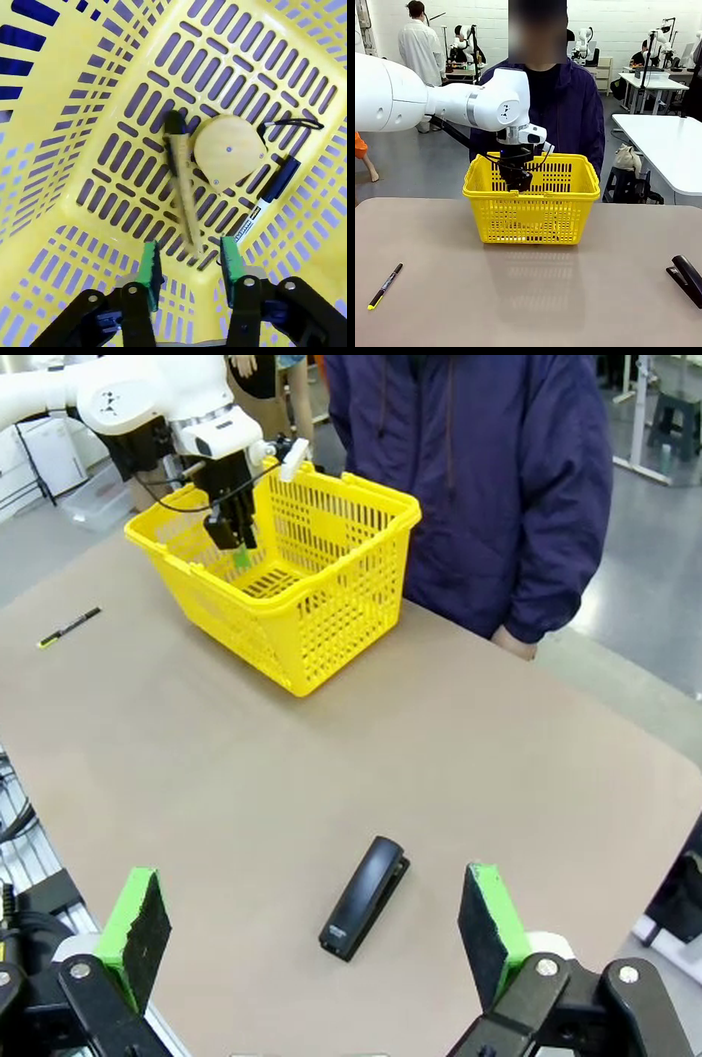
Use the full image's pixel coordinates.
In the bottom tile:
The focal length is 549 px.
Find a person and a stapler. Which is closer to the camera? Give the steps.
Person: at (472, 467), depth ≈ 61.0 cm
Stapler: at (366, 899), depth ≈ 46.9 cm
Comparison: 46.9 < 61.0
Answer: stapler
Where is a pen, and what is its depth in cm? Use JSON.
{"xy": [67, 627], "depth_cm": 93.1}
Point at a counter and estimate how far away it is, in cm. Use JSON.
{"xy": [277, 802], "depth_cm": 61.0}
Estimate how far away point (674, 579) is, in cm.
200.1
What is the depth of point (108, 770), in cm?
68.9
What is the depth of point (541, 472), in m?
0.58
